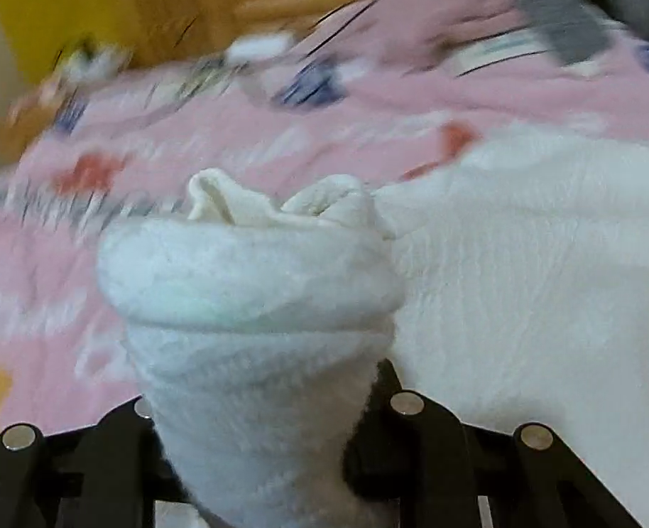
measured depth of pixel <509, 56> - 478 mm.
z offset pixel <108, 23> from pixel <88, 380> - 630 mm.
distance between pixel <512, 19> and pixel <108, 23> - 1019 mm.
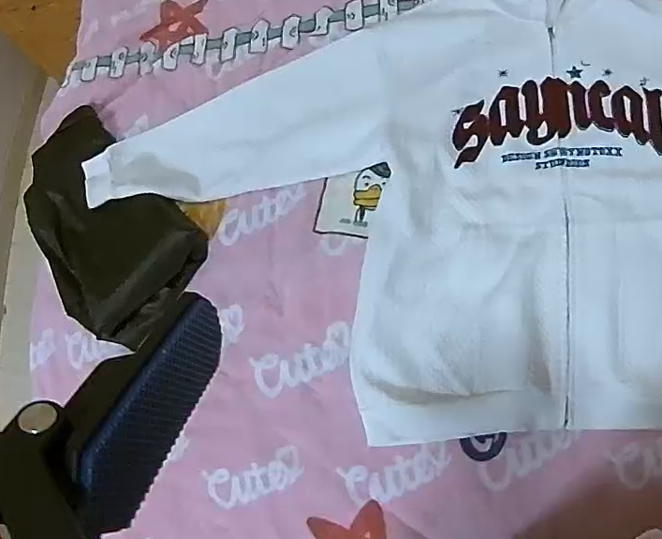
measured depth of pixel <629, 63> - 705 mm.
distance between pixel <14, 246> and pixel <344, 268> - 1279 mm.
